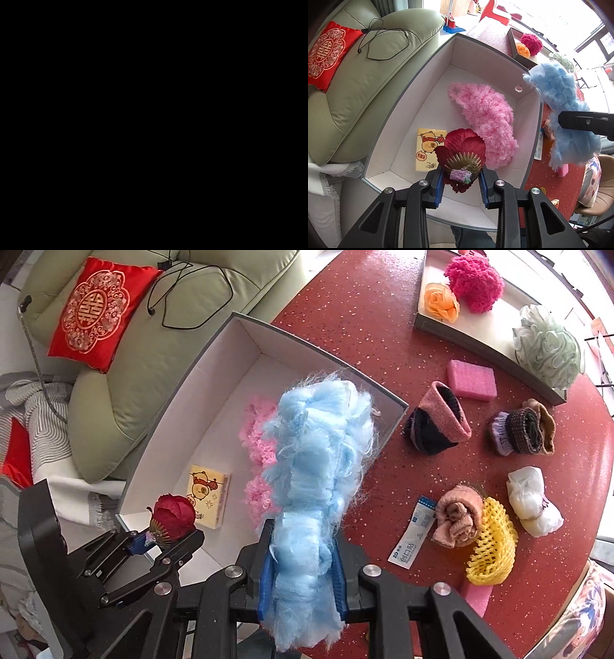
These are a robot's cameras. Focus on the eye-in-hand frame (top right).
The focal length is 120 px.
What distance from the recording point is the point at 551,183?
0.821 feet

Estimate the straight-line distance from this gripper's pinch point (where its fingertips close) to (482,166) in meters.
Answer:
0.04

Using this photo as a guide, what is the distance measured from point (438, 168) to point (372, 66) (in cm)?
47.7

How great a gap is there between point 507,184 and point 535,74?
12.3 cm

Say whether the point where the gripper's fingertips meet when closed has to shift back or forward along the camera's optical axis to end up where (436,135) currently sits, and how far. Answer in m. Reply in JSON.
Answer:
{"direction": "forward", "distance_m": 0.062}

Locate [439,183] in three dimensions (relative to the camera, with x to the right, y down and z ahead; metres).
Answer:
(-0.016, 0.038, 0.078)

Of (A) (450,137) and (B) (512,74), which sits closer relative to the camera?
(A) (450,137)

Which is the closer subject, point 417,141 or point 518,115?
point 417,141

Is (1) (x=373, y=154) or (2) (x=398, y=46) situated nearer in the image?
(1) (x=373, y=154)

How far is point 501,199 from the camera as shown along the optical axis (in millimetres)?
64

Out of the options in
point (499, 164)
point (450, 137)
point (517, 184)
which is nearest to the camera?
point (450, 137)

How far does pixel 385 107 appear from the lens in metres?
0.46

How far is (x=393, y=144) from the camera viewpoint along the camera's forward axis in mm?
159

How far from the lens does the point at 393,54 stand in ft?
1.11

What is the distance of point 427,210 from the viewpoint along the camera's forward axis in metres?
0.12

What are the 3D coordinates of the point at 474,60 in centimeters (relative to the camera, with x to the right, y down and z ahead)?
(2.6, -14.7, 21.6)

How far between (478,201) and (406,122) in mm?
202

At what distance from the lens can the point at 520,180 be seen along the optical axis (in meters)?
0.15

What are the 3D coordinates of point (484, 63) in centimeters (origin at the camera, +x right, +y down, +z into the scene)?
(4.6, -13.9, 21.2)

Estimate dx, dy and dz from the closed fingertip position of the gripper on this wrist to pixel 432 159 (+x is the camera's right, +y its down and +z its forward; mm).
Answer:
(-48, 12, 54)

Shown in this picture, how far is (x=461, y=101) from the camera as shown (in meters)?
0.20

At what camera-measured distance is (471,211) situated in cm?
17.1

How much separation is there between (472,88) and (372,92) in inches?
16.07

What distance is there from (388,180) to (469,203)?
15.7 cm

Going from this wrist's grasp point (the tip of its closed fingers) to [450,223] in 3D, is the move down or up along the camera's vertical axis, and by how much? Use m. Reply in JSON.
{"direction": "down", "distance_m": 0.074}

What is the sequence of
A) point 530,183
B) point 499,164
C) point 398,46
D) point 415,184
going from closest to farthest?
point 415,184 < point 499,164 < point 530,183 < point 398,46

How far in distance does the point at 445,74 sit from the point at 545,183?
1.277 feet
